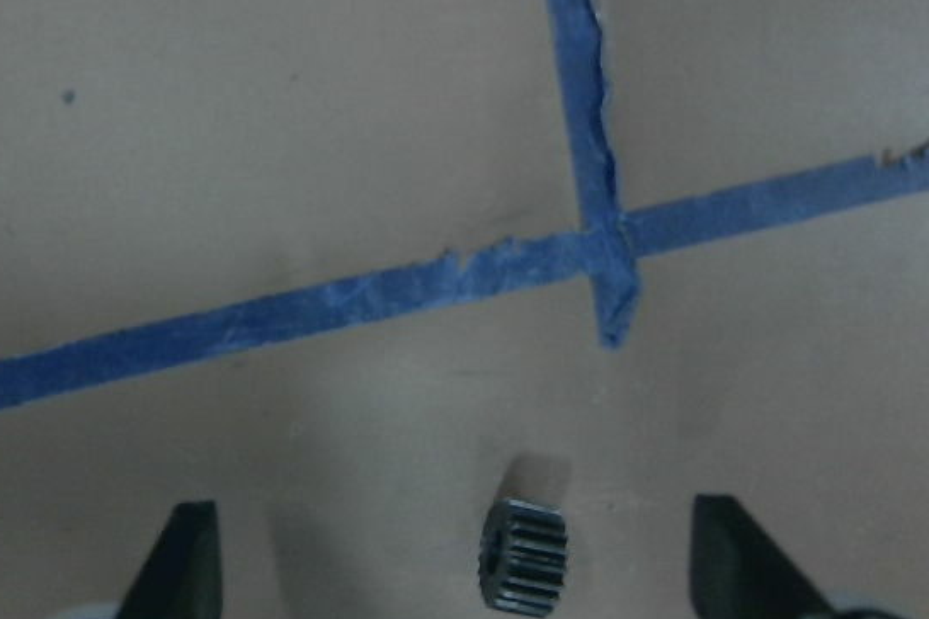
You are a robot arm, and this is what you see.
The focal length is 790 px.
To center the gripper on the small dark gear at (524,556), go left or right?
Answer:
right
